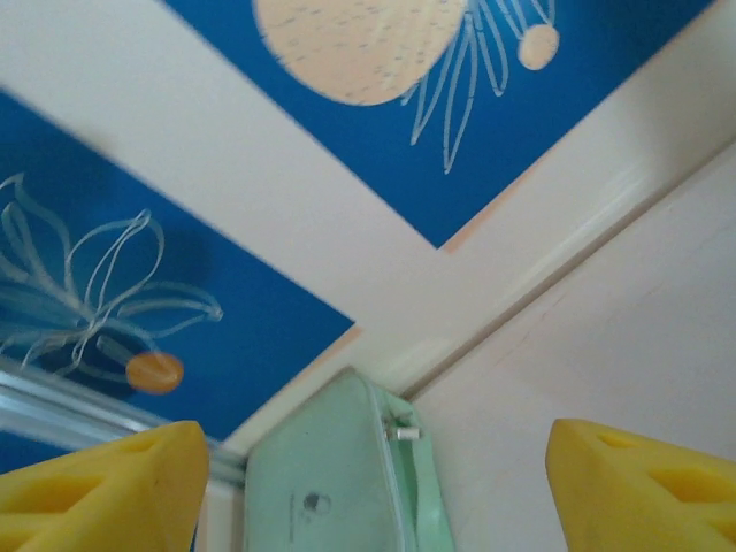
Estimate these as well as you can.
what is distance of the surface at [48, 188] to the camera
Answer in centimeters. No need to be exact. Use a full sentence. From the lens, the surface at [48, 188] is about 37 centimeters away.
what is distance of the pale green zip case seen at [334, 483] to the camera
Answer in centimeters. No need to be exact. Use a full sentence. From the lens, the pale green zip case seen at [334, 483] is about 46 centimeters away.
what is distance of the surface at [336, 421] to the camera
Answer in centimeters. No need to be exact. Use a full sentence. From the lens, the surface at [336, 421] is about 51 centimeters away.
what is distance of the surface at [513, 252] to the camera
Answer in centimeters. No need to be exact. Use a full sentence. From the lens, the surface at [513, 252] is about 50 centimeters away.
what is distance of the surface at [303, 220] to the camera
Answer in centimeters. No need to be exact. Use a full sentence. From the lens, the surface at [303, 220] is about 43 centimeters away.
what is distance of the surface at [652, 259] to the camera
Answer in centimeters. No need to be exact. Use a full sentence. From the lens, the surface at [652, 259] is about 44 centimeters away.
What's the distance from my viewpoint to the surface at [319, 300] (centimeters)? No need to be exact. Use a full sentence. The picture puts the surface at [319, 300] at a depth of 48 centimeters.
